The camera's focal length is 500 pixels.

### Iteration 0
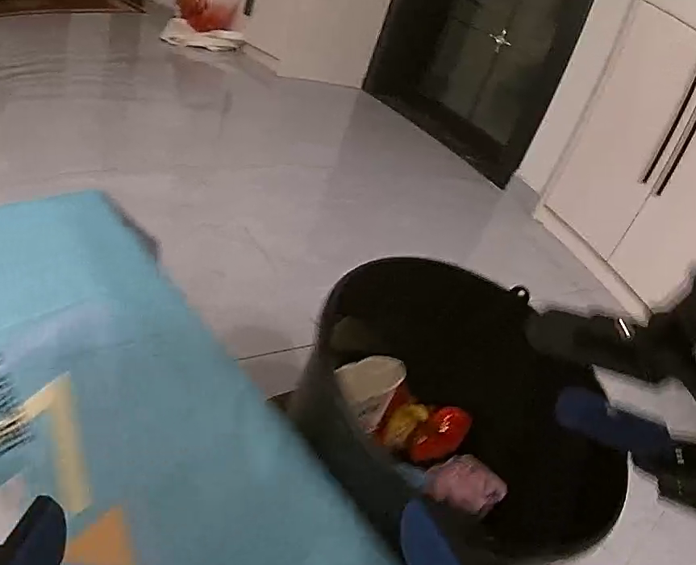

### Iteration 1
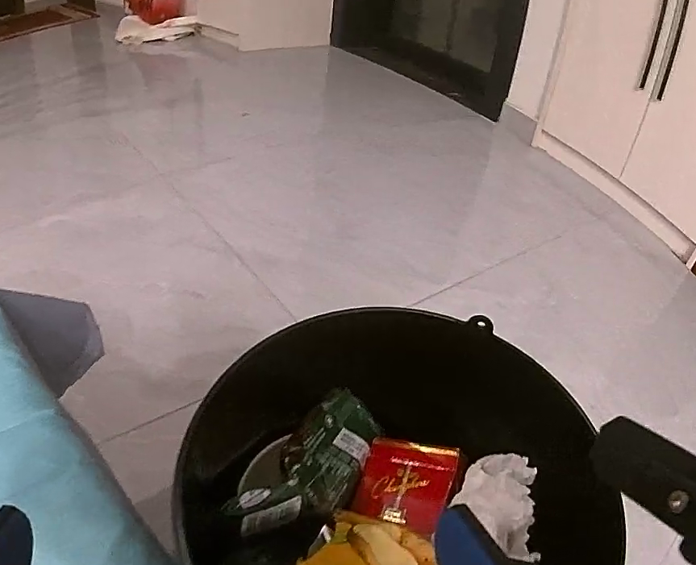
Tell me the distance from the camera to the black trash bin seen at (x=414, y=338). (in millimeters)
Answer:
270
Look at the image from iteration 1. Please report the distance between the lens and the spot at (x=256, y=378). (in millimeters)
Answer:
230
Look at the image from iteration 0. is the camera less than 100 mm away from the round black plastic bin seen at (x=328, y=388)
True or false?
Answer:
False
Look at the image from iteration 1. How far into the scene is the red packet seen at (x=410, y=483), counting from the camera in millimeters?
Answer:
247
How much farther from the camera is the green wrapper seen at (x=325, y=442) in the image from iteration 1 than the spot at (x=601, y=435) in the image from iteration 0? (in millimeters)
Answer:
54
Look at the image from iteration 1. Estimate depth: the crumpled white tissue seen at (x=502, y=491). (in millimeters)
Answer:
209
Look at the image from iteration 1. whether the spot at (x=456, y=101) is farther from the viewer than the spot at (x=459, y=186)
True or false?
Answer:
True
